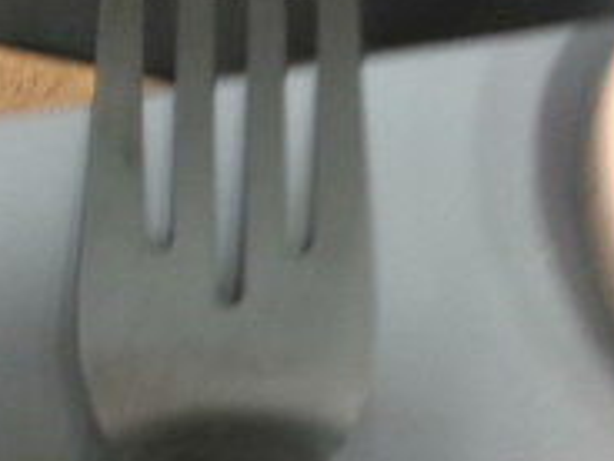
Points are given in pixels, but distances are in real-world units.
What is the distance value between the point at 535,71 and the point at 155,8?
0.064 meters

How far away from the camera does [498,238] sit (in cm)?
16.0

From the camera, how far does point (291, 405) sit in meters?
0.143

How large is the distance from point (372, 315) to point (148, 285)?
0.108ft

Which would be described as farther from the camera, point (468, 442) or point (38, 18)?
point (38, 18)

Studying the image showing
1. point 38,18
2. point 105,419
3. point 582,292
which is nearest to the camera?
point 105,419

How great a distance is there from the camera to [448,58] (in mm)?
170

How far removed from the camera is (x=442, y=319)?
6.08 inches

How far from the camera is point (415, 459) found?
0.148 m

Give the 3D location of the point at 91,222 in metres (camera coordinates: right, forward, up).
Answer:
(-0.031, 0.148, 0.001)

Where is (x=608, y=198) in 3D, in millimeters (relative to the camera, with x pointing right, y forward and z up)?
(44, 148, 5)

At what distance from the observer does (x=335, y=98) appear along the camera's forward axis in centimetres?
16.2

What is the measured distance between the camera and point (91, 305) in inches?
5.65

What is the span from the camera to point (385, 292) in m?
0.155

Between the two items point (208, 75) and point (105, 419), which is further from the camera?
point (208, 75)

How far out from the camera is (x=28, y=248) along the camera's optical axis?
0.487ft

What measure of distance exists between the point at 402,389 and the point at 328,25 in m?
0.060

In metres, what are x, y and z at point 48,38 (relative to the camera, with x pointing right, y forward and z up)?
(-0.109, 0.427, 0.081)

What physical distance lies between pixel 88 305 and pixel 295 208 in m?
0.035

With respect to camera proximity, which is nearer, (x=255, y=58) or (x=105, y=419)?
(x=105, y=419)

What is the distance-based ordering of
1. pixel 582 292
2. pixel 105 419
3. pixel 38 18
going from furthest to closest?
1. pixel 38 18
2. pixel 582 292
3. pixel 105 419

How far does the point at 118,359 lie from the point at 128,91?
42mm

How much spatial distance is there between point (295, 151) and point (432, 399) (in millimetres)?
43
